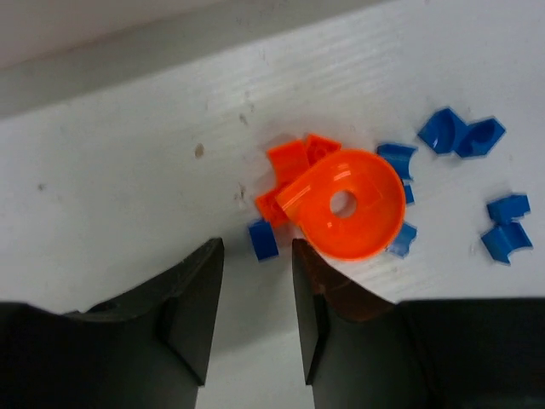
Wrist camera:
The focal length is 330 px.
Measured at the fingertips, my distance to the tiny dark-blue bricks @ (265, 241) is 0.8 cm.
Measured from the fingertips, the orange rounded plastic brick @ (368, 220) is 4.9 cm away.
